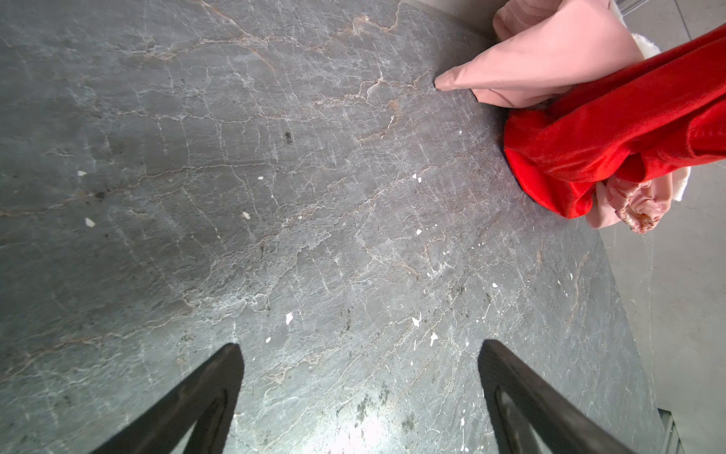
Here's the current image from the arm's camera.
How do the point at <649, 171> and the point at <145, 290> compare, which is closer to the camera?
the point at <145, 290>
How do the point at <273, 296> and the point at <591, 72> compare, which is closer to the camera?
the point at <273, 296>
How do the point at <282, 126> and the point at <526, 116> compare, which is closer to the camera?
the point at <282, 126>
